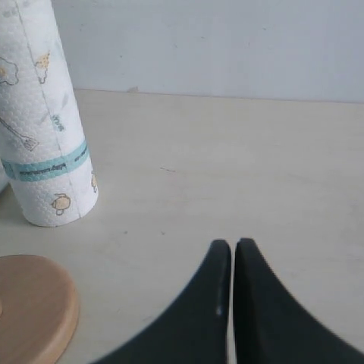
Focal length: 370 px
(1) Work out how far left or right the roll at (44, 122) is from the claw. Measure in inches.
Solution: Left: 6.8in.
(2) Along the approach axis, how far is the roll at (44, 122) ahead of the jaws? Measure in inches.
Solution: 9.5in.
